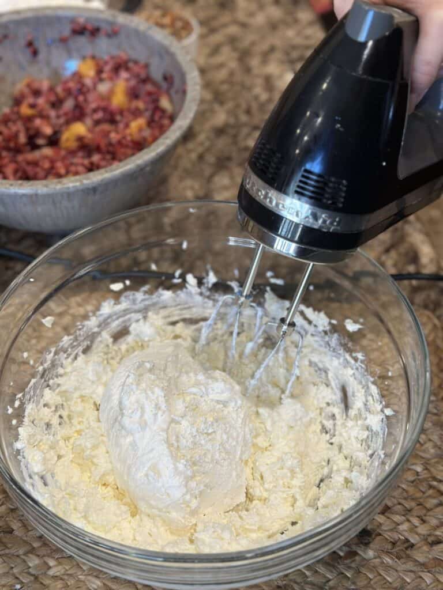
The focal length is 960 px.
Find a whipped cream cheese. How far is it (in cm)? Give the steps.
Location: (199, 427)
Opposite edges: (19, 427), (383, 433)
Span in the image = √((383 − 19)² + (433 − 427)²) = 364 px
Actual span ≈ 24.4 cm
Depth = focal length × actual span / span in the image = 960 × 24.4 / 364 = 64.4 cm
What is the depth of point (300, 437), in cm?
66.7
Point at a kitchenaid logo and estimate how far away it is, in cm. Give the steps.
Location: (290, 205)
Opposite edges: (243, 181), (340, 229)
Span in the image = √((340 − 243)² + (229 − 181)²) = 108 px
Actual span ≈ 6.1 cm
Depth = focal length × actual span / span in the image = 960 × 6.1 / 108 = 54.2 cm
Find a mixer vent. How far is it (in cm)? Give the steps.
Location: (321, 188)
Opposite edges: (298, 180), (344, 196)
Span in the image = √((344 − 298)² + (196 − 180)²) = 49 px
Actual span ≈ 2.7 cm
Depth = focal length × actual span / span in the image = 960 × 2.7 / 49 = 52.9 cm
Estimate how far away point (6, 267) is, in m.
0.803
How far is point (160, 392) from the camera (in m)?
0.633
